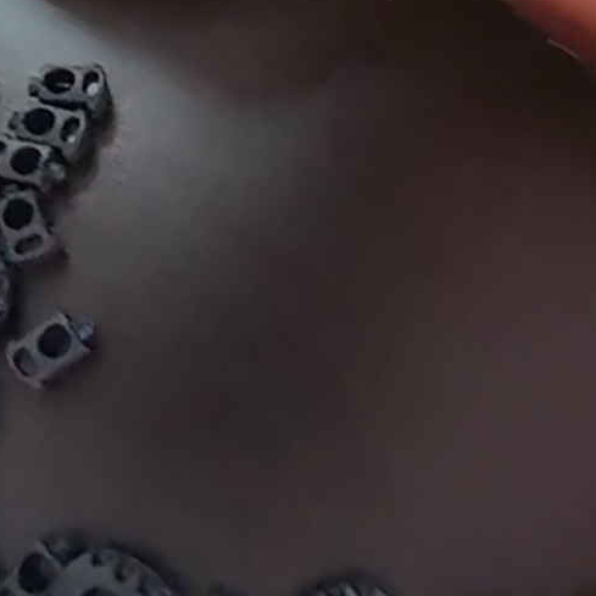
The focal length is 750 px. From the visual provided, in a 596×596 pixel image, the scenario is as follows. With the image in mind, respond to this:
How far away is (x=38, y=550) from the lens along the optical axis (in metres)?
0.127

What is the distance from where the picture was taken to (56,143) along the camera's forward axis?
140 mm

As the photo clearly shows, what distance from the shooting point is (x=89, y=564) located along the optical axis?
0.409 ft

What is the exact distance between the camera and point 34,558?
126 millimetres
